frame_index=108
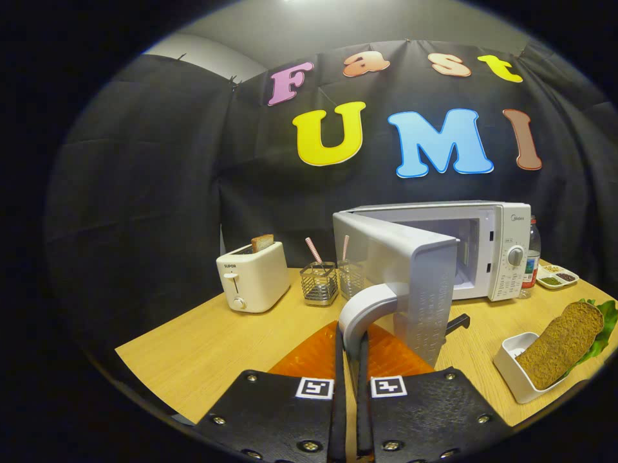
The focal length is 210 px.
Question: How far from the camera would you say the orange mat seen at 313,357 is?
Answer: roughly 89mm

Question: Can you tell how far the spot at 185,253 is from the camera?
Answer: roughly 789mm

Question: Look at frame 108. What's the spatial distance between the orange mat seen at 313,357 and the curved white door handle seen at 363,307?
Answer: roughly 44mm

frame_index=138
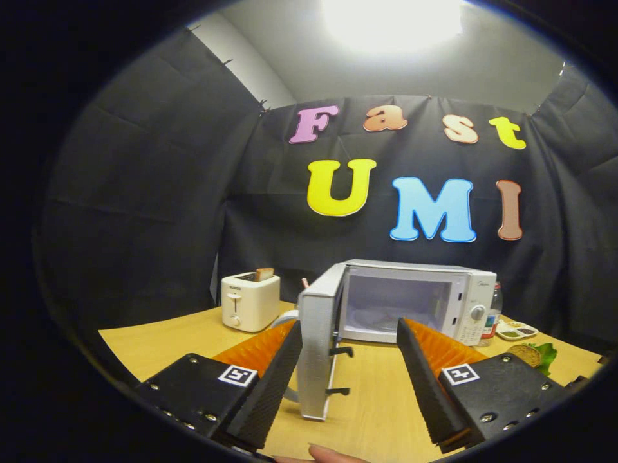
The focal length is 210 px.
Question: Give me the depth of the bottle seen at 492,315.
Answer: roughly 330mm

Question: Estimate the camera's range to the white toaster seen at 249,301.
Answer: roughly 518mm

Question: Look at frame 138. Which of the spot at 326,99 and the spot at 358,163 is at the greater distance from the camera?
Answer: the spot at 326,99

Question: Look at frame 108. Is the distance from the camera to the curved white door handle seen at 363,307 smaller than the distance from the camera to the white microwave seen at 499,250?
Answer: yes

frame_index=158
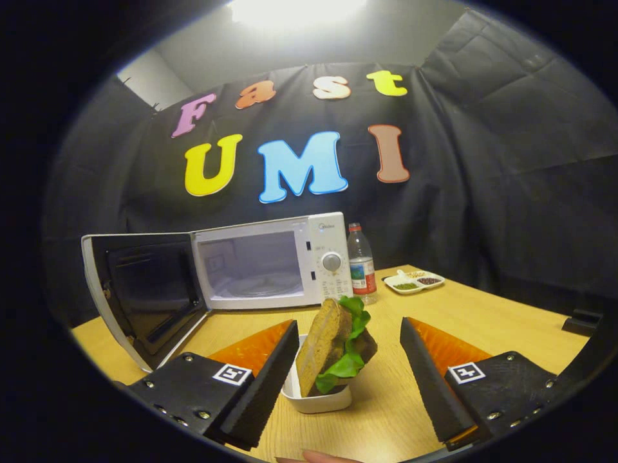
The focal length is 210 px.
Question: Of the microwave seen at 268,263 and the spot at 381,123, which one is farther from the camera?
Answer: the spot at 381,123

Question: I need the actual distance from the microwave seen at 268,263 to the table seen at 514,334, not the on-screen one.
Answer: roughly 547mm

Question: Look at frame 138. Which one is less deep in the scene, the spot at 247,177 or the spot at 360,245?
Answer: the spot at 360,245

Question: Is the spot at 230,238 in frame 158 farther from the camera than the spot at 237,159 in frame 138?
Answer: no

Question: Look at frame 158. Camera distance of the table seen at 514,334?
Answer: roughly 160mm

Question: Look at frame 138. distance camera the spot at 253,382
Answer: roughly 66mm

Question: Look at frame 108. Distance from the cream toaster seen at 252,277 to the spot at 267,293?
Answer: roughly 65mm

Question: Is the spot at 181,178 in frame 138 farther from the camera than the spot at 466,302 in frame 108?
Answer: yes

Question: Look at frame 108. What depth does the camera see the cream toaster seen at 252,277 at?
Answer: roughly 480mm

